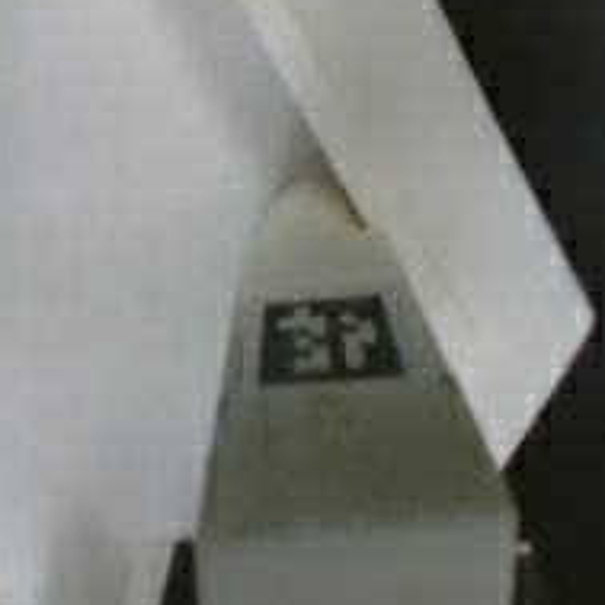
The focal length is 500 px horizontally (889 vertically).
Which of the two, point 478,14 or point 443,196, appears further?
point 478,14

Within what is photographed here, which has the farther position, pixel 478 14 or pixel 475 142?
pixel 478 14

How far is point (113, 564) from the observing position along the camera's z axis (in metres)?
0.153

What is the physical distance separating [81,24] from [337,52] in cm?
6.4

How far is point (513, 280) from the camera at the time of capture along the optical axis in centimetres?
11.4

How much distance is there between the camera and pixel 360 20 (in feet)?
0.332

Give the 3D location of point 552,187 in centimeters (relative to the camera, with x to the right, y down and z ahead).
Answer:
(6.9, -1.8, 14.0)

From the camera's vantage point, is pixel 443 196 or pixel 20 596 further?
pixel 20 596

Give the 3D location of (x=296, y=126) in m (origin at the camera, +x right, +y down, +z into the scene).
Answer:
(-0.002, -0.026, 0.131)

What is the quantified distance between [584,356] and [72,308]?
147mm

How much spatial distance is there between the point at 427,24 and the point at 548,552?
4.47 inches

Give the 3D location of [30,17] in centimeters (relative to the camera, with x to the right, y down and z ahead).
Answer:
(-6.5, -3.8, 12.1)

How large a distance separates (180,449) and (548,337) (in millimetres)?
99

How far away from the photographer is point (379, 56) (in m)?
0.103

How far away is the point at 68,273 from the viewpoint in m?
0.135

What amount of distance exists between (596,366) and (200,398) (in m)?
0.118

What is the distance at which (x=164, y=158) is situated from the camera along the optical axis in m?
0.130

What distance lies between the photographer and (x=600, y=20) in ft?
0.432

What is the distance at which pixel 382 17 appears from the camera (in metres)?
0.101

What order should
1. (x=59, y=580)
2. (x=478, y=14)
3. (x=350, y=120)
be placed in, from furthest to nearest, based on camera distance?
(x=59, y=580) > (x=478, y=14) > (x=350, y=120)

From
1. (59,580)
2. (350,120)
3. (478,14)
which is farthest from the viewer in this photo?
(59,580)

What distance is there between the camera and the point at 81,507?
149 mm

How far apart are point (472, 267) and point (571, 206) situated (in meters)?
0.048
